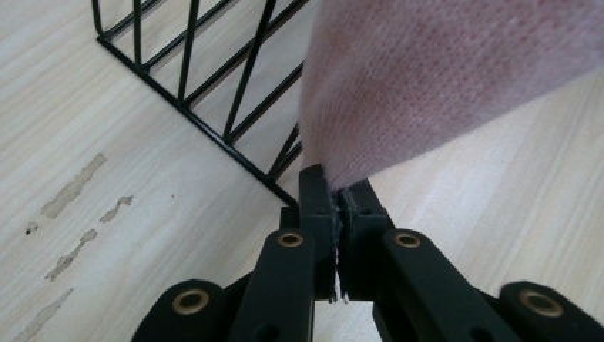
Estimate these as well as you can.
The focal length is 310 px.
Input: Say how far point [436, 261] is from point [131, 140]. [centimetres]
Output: 16
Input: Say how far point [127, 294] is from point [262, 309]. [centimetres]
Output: 13
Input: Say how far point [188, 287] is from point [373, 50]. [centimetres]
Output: 7
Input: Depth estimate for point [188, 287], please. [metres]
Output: 0.06
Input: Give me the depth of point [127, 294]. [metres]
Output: 0.15
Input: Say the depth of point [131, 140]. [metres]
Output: 0.16
